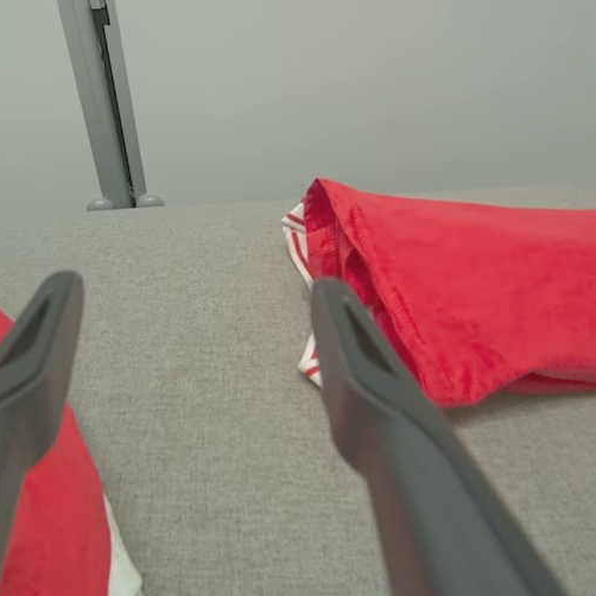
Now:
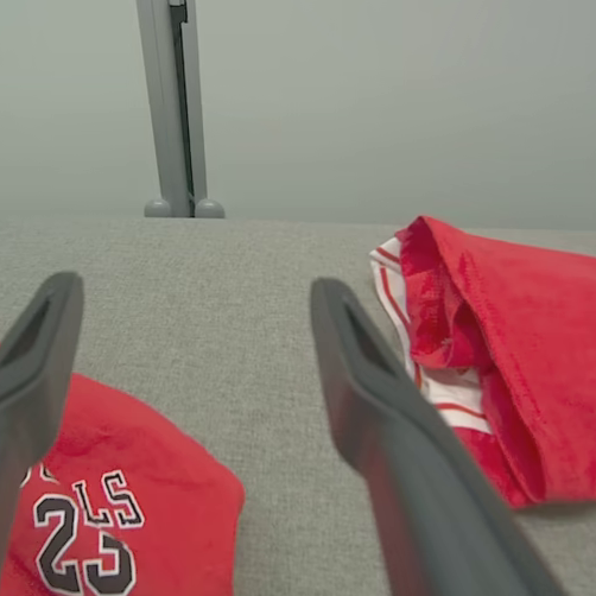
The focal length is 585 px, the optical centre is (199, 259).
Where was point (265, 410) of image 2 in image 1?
[186, 364]
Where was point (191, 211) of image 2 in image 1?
[132, 206]
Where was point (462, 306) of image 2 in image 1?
[352, 252]
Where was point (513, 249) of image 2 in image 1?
[402, 201]
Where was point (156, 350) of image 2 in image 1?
[86, 325]
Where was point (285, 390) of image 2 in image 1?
[205, 346]
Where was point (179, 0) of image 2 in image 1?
[100, 4]
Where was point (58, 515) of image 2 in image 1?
out of view
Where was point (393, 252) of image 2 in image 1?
[299, 215]
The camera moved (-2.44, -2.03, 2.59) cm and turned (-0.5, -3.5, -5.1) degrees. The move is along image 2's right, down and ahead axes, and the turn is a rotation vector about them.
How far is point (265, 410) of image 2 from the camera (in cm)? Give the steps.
Match in image 1: (186, 364)
Lens distortion: small
Corrected for the turn = (186, 364) rotated by (0.5, 3.5, 5.1) degrees = (213, 359)
Parallax in x = 213 - 265 = -52 px
Pixels from centre = 213 - 199 = 14 px
Depth = (focal length * move right - pixels from centre * move ahead) / parallax = (585 * (-2.44) - 14 * 2.59) / (-52) = (-1427.4 - 36.26) / (-52) = -1463.66 / (-52) = 28.1 cm
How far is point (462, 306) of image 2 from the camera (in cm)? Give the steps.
Match in image 1: (352, 252)
Lens distortion: small
Corrected for the turn = (352, 252) rotated by (0.5, 3.5, 5.1) degrees = (391, 262)
Parallax in x = 391 - 462 = -71 px
Pixels from centre = 391 - 199 = 192 px
Depth = (focal length * move right - pixels from centre * move ahead) / parallax = (585 * (-2.44) - 192 * 2.59) / (-71) = (-1427.4 - 497.28) / (-71) = -1924.68 / (-71) = 27.1 cm
